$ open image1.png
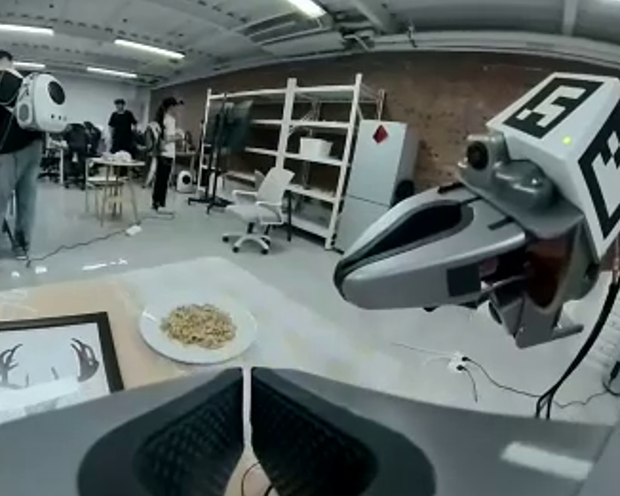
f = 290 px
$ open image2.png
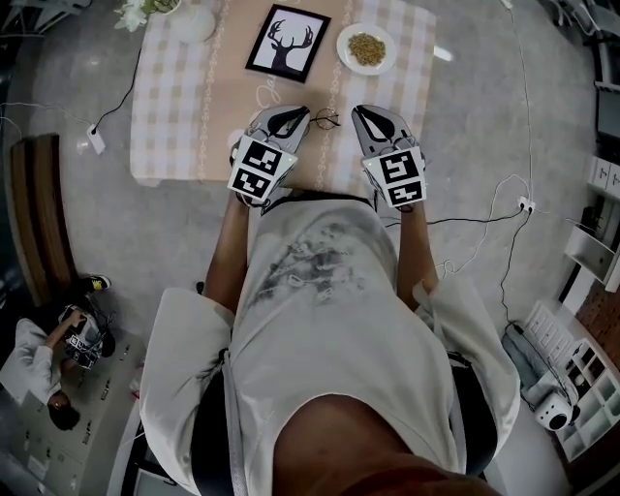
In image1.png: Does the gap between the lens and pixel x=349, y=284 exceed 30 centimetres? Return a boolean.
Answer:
false
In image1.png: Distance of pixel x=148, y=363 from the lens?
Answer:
about 27.5 centimetres
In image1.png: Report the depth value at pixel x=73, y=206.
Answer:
about 294.7 centimetres
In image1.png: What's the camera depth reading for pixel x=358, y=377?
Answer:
about 34.8 centimetres
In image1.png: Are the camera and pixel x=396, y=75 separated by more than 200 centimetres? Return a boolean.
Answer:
true
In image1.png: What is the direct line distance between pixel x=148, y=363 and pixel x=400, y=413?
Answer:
about 29.9 centimetres
